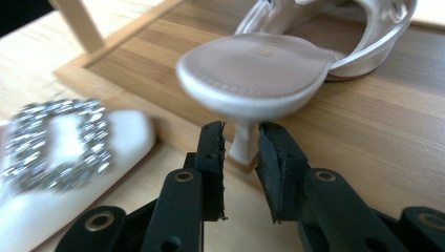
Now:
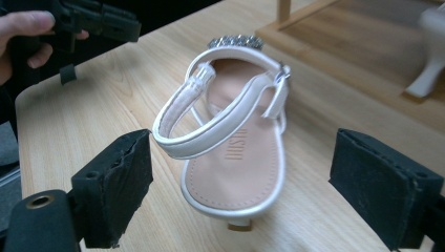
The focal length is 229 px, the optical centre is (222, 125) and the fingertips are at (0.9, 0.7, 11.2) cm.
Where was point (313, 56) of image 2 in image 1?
[125, 103]
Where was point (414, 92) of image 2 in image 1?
[238, 160]
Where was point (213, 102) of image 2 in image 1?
out of view
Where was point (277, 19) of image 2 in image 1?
[84, 50]
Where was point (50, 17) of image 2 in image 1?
out of view
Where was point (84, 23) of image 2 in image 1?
out of view
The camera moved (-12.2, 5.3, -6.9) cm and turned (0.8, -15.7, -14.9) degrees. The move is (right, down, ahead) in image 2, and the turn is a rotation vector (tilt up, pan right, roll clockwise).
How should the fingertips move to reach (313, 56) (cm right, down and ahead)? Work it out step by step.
Same point in image 1: (125, 103)
Lens distortion: small
Corrected for the turn = (125, 103) rotated by (-0.8, 15.7, 14.9) degrees = (200, 93)
Parallax in x = 200 - 313 = -113 px
Pixels from centre = 200 - 222 = -22 px
Depth = (focal length * move right - pixels from centre * move ahead) / parallax = (229 * (-12.2) - (-22) * (-6.9)) / (-113) = (-2793.8 - 151.8) / (-113) = -2945.6 / (-113) = 26.1 cm
Right of the camera ~ 10.4 cm
Down from the camera ~ -8.0 cm
Offset = (right, down, depth) - fingertips = (10.4, -8.0, 26.1) - (0.9, 0.7, 11.2) = (9.5, -8.7, 14.9) cm
Would the fingertips close on that exact spot? no
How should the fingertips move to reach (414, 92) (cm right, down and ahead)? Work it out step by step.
Same point in image 1: (238, 160)
Lens distortion: small
Corrected for the turn = (238, 160) rotated by (-0.8, 15.7, 14.9) degrees = (292, 177)
Parallax in x = 292 - 414 = -122 px
Pixels from centre = 292 - 222 = 70 px
Depth = (focal length * move right - pixels from centre * move ahead) / parallax = (229 * (-12.2) - 70 * (-6.9)) / (-122) = (-2793.8 - (-483)) / (-122) = -2310.8 / (-122) = 18.9 cm
Right of the camera ~ 16.0 cm
Down from the camera ~ -2.7 cm
Offset = (right, down, depth) - fingertips = (16.0, -2.7, 18.9) - (0.9, 0.7, 11.2) = (15.1, -3.4, 7.7) cm
Would the fingertips close on that exact spot? no
